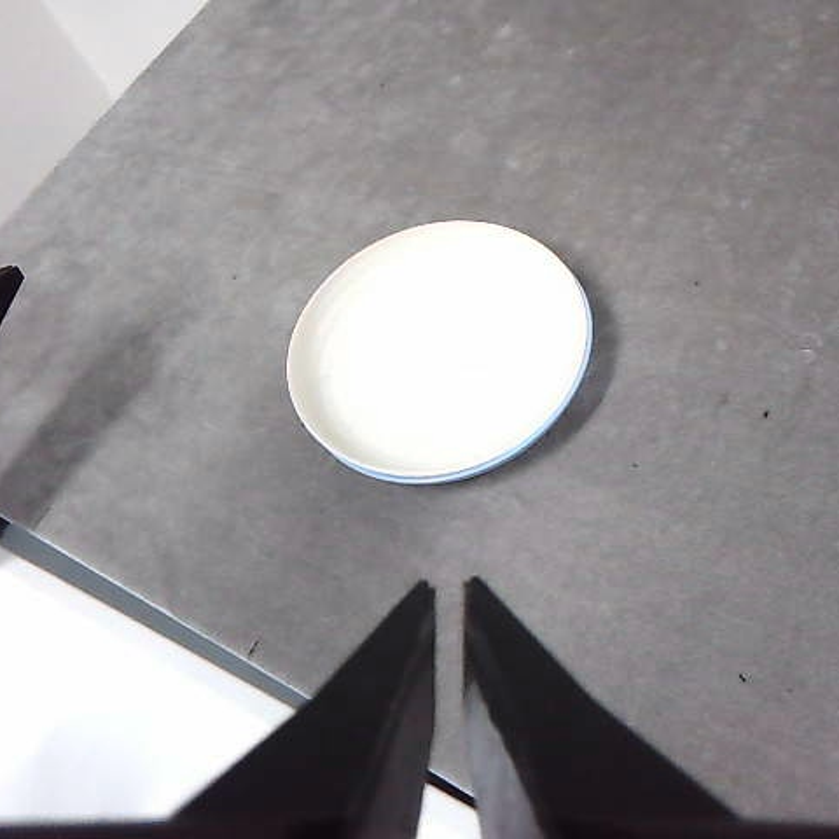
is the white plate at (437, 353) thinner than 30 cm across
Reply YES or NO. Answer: YES
